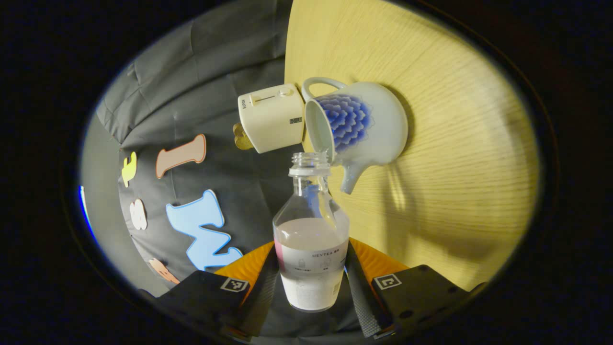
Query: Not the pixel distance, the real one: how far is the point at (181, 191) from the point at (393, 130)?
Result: 725 mm.
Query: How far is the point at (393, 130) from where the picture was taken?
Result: 100 mm.
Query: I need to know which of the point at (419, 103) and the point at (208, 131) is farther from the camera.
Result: The point at (208, 131).
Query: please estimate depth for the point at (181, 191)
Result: 486 mm.
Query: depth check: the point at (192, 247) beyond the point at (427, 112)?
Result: Yes.
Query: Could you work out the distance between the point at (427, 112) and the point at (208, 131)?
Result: 627 mm.
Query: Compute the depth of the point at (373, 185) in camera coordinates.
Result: 205 mm.
